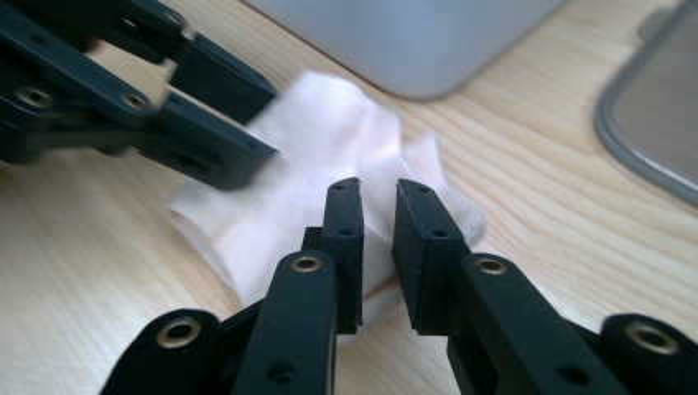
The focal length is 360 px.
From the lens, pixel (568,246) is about 14.0 cm away.
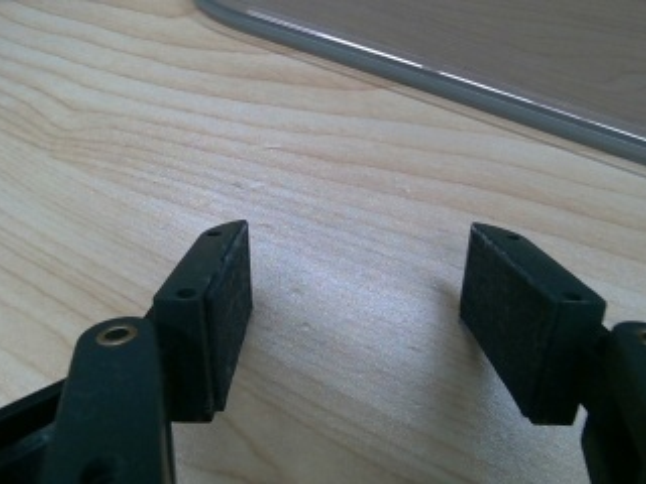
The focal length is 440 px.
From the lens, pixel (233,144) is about 13.3 cm away.
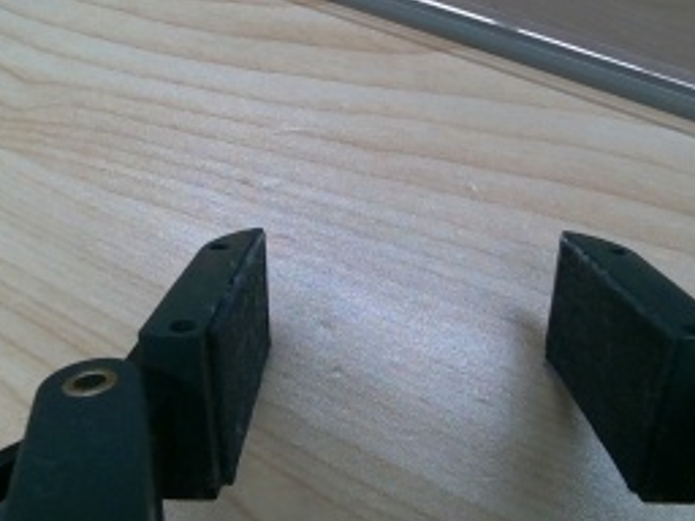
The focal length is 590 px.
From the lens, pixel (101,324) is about 11.1 cm away.
